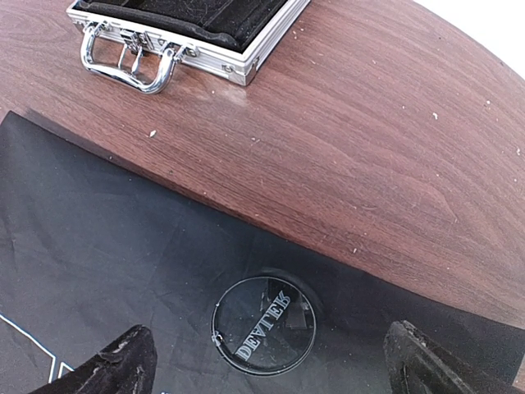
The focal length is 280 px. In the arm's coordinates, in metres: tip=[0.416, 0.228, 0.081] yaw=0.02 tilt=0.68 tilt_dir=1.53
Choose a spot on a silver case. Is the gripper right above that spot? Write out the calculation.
Silver case: at (238, 67)
Going straight down, the gripper lands at: (265, 317)
Offset right in the picture: about -0.017 m
Offset up in the picture: about 0.158 m
Picture right, in the arm's axes = (cos(yaw), sin(yaw)) = (cos(0.02), sin(0.02)) = (1.000, 0.020)
Picture up, in the arm's axes = (-sin(yaw), cos(yaw)) = (-0.020, 1.000)
Move = offset right * picture right + offset up * picture up = -0.017 * (1.000, 0.020) + 0.158 * (-0.020, 1.000) = (-0.020, 0.158) m
Target = tip + move = (0.416, 0.228) + (-0.020, 0.158) = (0.396, 0.386) m
Length of the move = sqrt((-0.020)^2 + 0.158^2) = 0.159 m
Lined up (within 0.02 m)? 0.159 >= 0.02, so no
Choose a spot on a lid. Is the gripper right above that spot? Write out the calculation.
Lid: at (263, 323)
Going straight down, the gripper lands at: (265, 317)
Offset right in the picture: about -0.002 m
Offset up in the picture: about -0.004 m
Picture right, in the arm's axes = (cos(yaw), sin(yaw)) = (cos(0.02), sin(0.02)) = (1.000, 0.020)
Picture up, in the arm's axes = (-sin(yaw), cos(yaw)) = (-0.020, 1.000)
Move = offset right * picture right + offset up * picture up = -0.002 * (1.000, 0.020) + (-0.004) * (-0.020, 1.000) = (-0.002, -0.004) m
Target = tip + move = (0.416, 0.228) + (-0.002, -0.004) = (0.414, 0.224) m
Length of the move = sqrt((-0.002)^2 + (-0.004)^2) = 0.004 m
Lined up (within 0.02 m)? 0.004 < 0.02, so yes
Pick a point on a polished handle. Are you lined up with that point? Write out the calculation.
Polished handle: at (170, 57)
Going straight down, the gripper lands at: (265, 317)
Offset right in the picture: about -0.066 m
Offset up in the picture: about 0.168 m
Picture right, in the arm's axes = (cos(yaw), sin(yaw)) = (cos(0.02), sin(0.02)) = (1.000, 0.020)
Picture up, in the arm's axes = (-sin(yaw), cos(yaw)) = (-0.020, 1.000)
Move = offset right * picture right + offset up * picture up = -0.066 * (1.000, 0.020) + 0.168 * (-0.020, 1.000) = (-0.069, 0.167) m
Target = tip + move = (0.416, 0.228) + (-0.069, 0.167) = (0.347, 0.395) m
Length of the move = sqrt((-0.069)^2 + 0.167^2) = 0.181 m
Lined up (within 0.02 m)? 0.181 >= 0.02, so no
